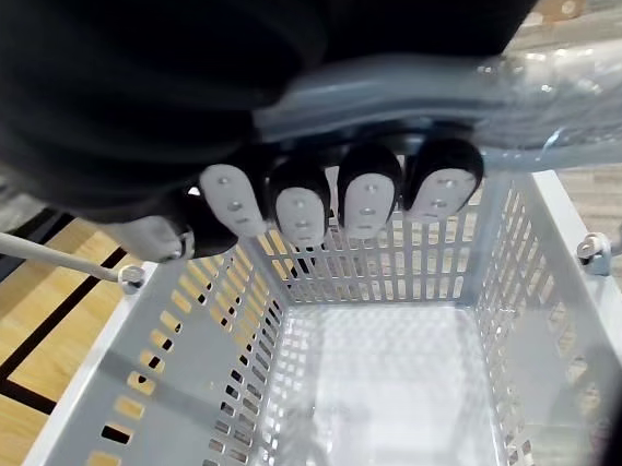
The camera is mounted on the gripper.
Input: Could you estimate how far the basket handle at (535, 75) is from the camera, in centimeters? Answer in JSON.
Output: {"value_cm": 6.6}
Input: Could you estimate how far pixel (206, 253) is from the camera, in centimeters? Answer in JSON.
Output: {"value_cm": 10.6}
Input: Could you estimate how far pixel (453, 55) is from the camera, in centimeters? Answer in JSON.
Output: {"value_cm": 6.5}
